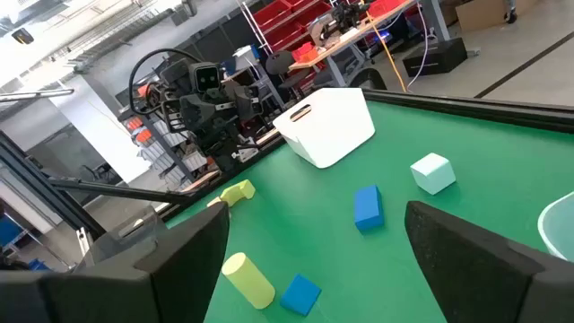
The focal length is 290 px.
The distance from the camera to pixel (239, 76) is 382.7 centimeters.
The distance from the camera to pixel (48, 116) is 388.0 centimeters.
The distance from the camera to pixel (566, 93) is 158.0 centimeters.
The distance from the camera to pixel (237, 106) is 54.0 centimeters.
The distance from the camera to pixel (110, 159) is 415.2 centimeters.
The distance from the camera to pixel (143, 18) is 409.0 centimeters.
